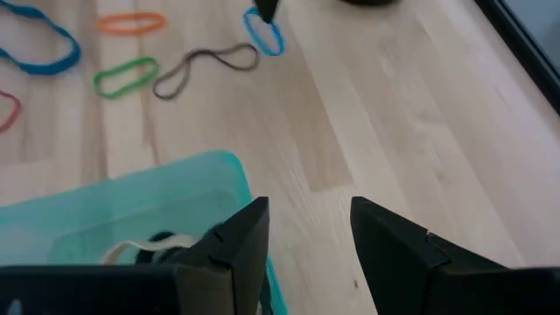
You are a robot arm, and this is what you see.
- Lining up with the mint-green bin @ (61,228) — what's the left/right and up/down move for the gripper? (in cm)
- left 20.3 centimeters / down 8.8 centimeters
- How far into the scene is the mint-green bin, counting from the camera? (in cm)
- 24.6 centimeters
